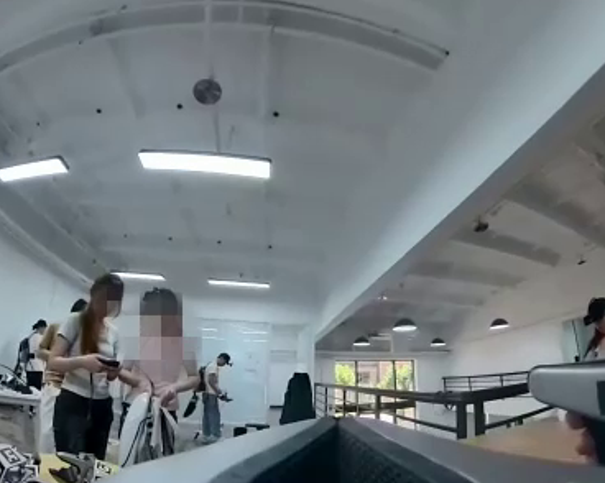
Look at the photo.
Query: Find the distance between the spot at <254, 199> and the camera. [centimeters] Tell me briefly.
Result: The spot at <254, 199> is at a depth of 702.3 cm.
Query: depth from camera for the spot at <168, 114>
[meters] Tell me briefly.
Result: The spot at <168, 114> lies at roughly 4.965 m from the camera.
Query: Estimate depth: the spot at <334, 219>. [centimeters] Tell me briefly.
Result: Along the camera's viewing axis, the spot at <334, 219> is 737.8 cm out.
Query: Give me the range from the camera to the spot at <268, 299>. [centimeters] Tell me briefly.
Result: The distance between the lens and the spot at <268, 299> is 1032.3 cm.
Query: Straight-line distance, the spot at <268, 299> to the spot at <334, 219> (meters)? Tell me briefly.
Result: Measured point to point, the spot at <268, 299> and the spot at <334, 219> are 4.893 m apart.
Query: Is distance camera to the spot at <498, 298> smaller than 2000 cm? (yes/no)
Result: yes
